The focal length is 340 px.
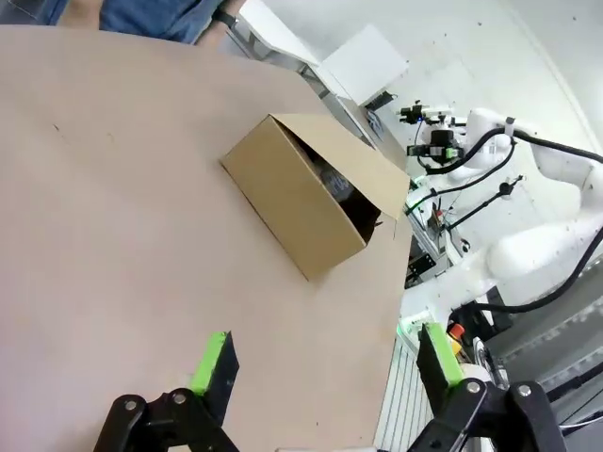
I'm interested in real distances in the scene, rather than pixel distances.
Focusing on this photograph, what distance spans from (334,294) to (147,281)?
0.839ft

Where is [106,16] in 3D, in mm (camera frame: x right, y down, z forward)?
(-326, -359, 425)

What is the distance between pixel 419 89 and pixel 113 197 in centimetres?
335.1

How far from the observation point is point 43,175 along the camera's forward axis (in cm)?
20.2

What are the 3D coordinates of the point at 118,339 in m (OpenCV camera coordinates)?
(-0.120, 0.071, 0.193)

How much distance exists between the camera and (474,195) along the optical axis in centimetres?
295.3

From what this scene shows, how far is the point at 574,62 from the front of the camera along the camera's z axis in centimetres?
219.0

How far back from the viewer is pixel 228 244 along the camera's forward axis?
33.0cm

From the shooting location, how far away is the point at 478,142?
787 millimetres

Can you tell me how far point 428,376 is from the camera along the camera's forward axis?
0.387 feet

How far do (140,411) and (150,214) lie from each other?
0.212 meters

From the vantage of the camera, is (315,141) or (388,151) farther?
(388,151)

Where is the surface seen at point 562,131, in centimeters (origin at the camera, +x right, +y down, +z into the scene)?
(262.8, -100.4, 262.4)

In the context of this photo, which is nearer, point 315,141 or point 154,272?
point 154,272

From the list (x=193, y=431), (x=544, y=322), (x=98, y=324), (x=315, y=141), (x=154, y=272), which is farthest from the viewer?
(x=544, y=322)

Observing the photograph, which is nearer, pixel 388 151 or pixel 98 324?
pixel 98 324

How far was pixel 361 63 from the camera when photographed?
2085mm

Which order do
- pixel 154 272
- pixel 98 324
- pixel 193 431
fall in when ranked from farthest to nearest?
pixel 154 272, pixel 98 324, pixel 193 431

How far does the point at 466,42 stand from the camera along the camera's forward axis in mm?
2688

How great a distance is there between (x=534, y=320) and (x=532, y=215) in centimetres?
113.1

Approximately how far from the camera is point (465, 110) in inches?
115.44

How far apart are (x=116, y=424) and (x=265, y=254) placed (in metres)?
0.291

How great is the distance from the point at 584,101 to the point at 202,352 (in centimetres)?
378.8
